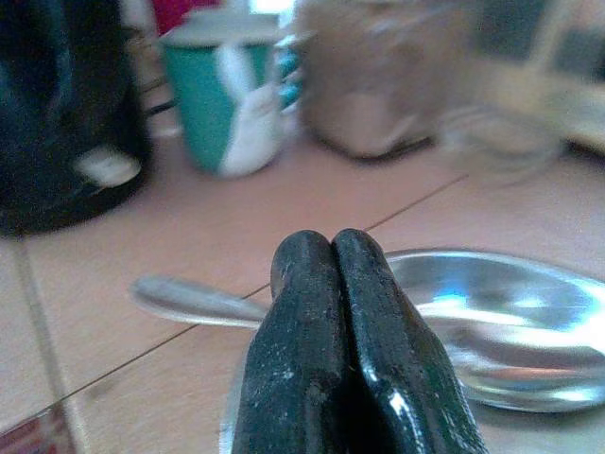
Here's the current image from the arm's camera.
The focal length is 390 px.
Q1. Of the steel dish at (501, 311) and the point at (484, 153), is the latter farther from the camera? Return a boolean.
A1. true

